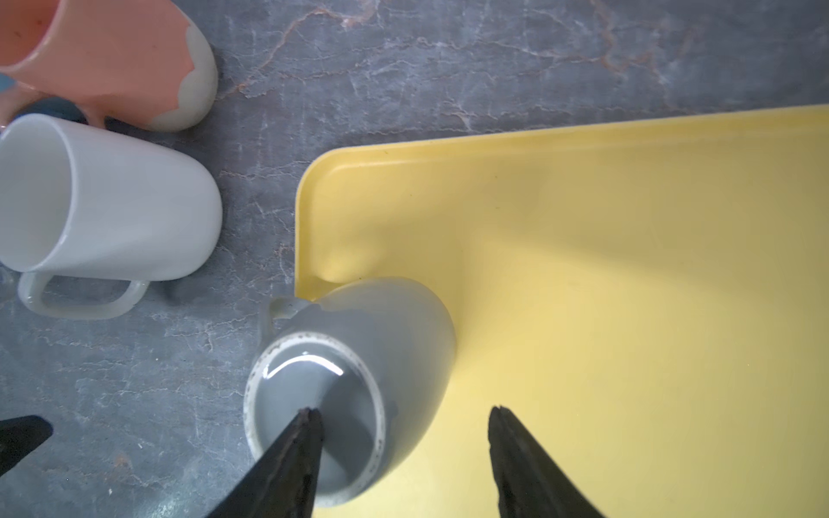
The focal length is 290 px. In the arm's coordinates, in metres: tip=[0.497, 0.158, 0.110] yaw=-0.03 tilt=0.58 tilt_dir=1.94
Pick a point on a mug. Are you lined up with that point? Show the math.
Mug: pixel (110, 206)
Going straight down, the gripper lands at: (401, 422)
Gap right in the picture ≈ -0.172 m
Gap up in the picture ≈ 0.082 m
Picture right, in the arm's axes = (cos(yaw), sin(yaw)) = (cos(-0.03), sin(-0.03)) = (1.000, -0.030)
Picture up, in the arm's axes = (-sin(yaw), cos(yaw)) = (0.030, 1.000)
Move = gap right · picture right + gap up · picture up = -0.172 · (1.000, -0.030) + 0.082 · (0.030, 1.000) = (-0.170, 0.087) m
Target = tip + move = (0.497, 0.158) + (-0.170, 0.087) = (0.327, 0.245) m
Length of the move = √((-0.170)² + 0.087²) = 0.191 m
Lined up (within 0.02 m)? 0.191 ≥ 0.02, so no
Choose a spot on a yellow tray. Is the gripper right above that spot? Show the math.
Yellow tray: pixel (620, 254)
Going straight down, the gripper lands at: (401, 422)
Gap right in the picture ≈ 0.103 m
Gap up in the picture ≈ 0.056 m
Picture right, in the arm's axes = (cos(yaw), sin(yaw)) = (cos(-0.03), sin(-0.03)) = (1.000, -0.030)
Picture up, in the arm's axes = (-sin(yaw), cos(yaw)) = (0.030, 1.000)
Move = gap right · picture right + gap up · picture up = 0.103 · (1.000, -0.030) + 0.056 · (0.030, 1.000) = (0.105, 0.053) m
Target = tip + move = (0.497, 0.158) + (0.105, 0.053) = (0.602, 0.211) m
Length of the move = √(0.105² + 0.053²) = 0.118 m
Lined up (within 0.02 m)? 0.118 ≥ 0.02, so no
